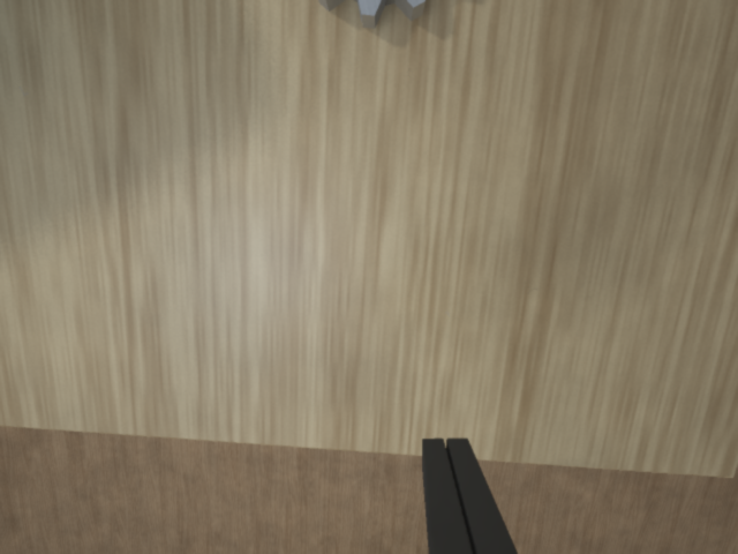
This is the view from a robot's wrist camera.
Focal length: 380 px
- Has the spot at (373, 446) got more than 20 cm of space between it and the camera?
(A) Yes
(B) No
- B
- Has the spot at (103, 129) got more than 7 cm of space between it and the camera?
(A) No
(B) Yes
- B
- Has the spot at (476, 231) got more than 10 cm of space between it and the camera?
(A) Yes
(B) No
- A
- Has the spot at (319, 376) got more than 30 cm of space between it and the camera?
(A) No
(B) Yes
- A
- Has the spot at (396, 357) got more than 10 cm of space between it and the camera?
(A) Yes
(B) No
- A
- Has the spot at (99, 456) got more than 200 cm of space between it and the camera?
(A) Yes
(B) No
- B
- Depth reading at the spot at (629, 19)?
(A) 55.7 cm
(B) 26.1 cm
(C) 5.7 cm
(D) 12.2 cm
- D
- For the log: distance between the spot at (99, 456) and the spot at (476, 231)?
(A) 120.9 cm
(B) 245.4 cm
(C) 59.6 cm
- A
